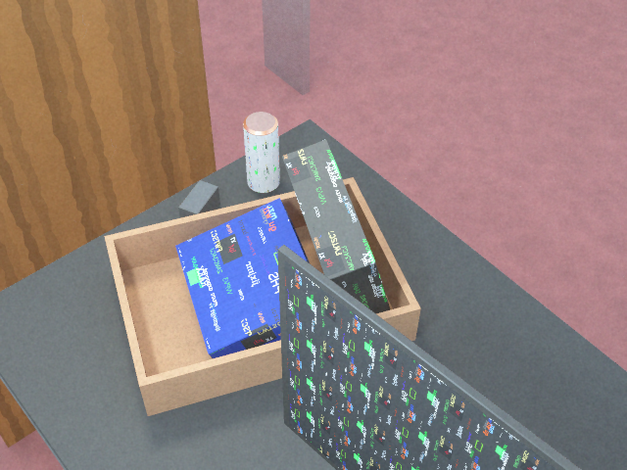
From the camera's point of view, is the spot at x=599, y=448 more than 0.7 m away?
A. No
B. Yes
Answer: B
From the camera's point of view, is the box at x=239, y=278 more than 2 m away?
A. No
B. Yes
Answer: A
From the camera's point of view, is the block at x=200, y=200 more than 0.8 m away?
A. No
B. Yes
Answer: B
From the camera's point of view, is the can at x=262, y=152 more than 0.8 m away?
A. Yes
B. No
Answer: A
From the camera's point of view, is the spot at x=389, y=313 more than 2 m away?
A. No
B. Yes
Answer: A
From the camera's point of view, is the spot at x=158, y=269 more than 2 m away?
A. Yes
B. No
Answer: B
